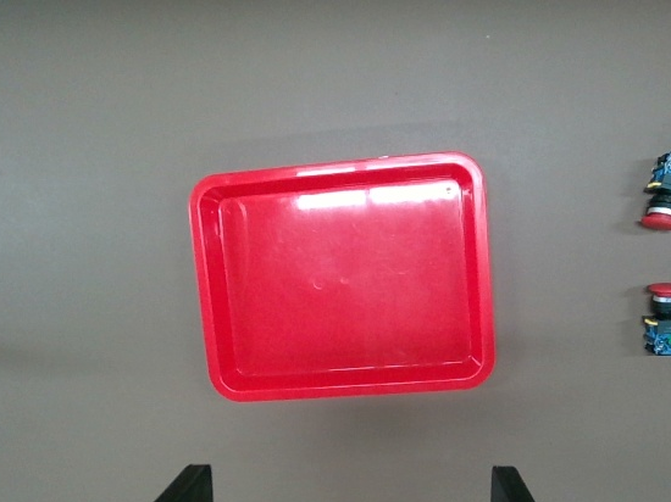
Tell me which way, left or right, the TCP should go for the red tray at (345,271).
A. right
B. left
B
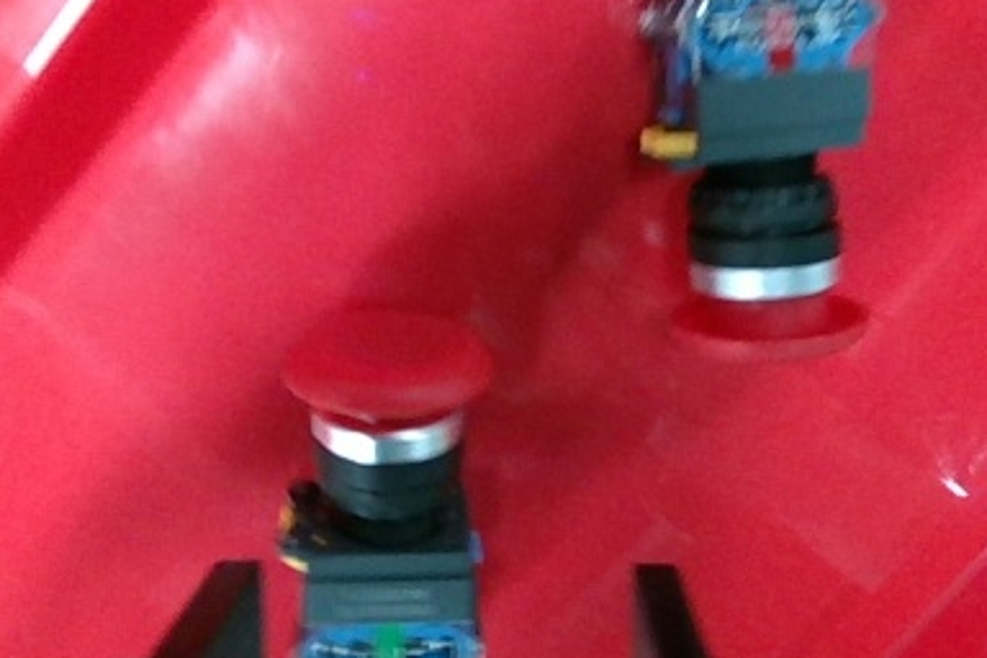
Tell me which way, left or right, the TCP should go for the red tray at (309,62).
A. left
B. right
A
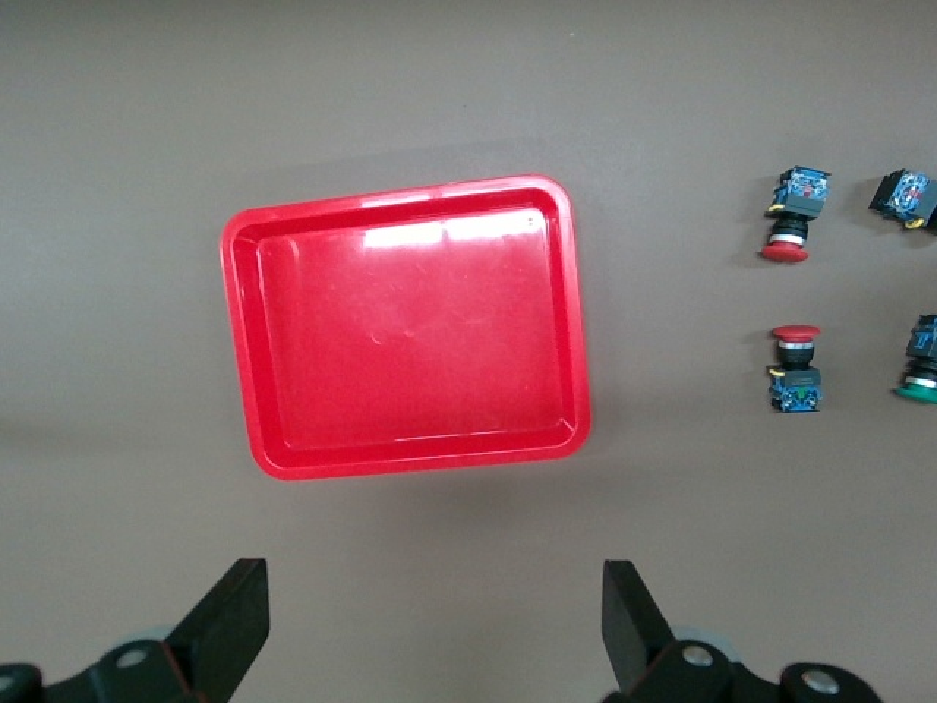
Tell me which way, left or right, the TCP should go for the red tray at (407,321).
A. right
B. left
B
